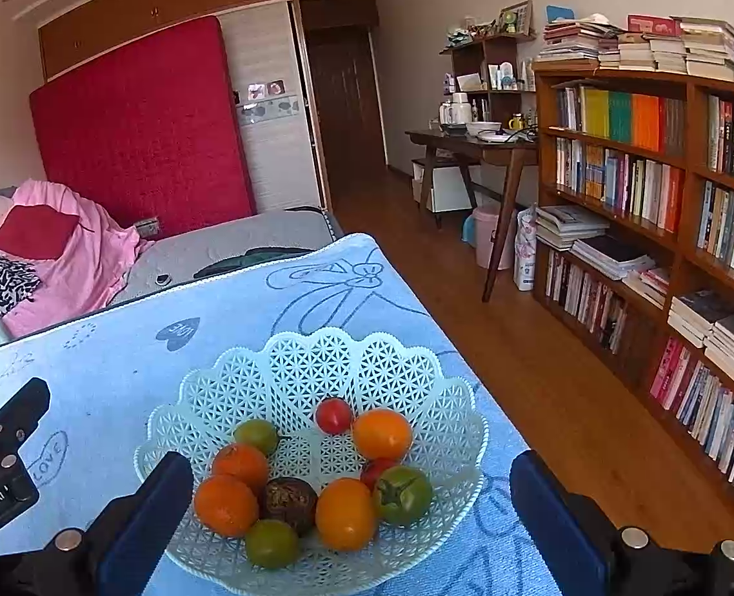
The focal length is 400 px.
- How far off is the spot at pixel x=413, y=494 from whoever took this picture in mm?
- 189 mm
- Work out whether the spot at pixel x=91, y=336 or the spot at pixel x=225, y=509 is the more distant one.
- The spot at pixel x=91, y=336
- the spot at pixel x=131, y=73 vs the spot at pixel x=235, y=98, which is further away
- The spot at pixel x=235, y=98
- Which one is farther, camera-wise: the spot at pixel x=502, y=551 or the spot at pixel x=271, y=439?
- The spot at pixel x=271, y=439
- What's the as-the-crow-flies distance from the spot at pixel x=235, y=98 to the spot at pixel x=131, y=73 in mm?
- 936 mm
- How far is the spot at pixel x=225, y=509 to the spot at pixel x=413, y=494 in mm?
- 104 mm
- Compute the norm of the vector from the spot at pixel x=502, y=551 to the spot at pixel x=91, y=336. Give it in mm.
- 596 mm
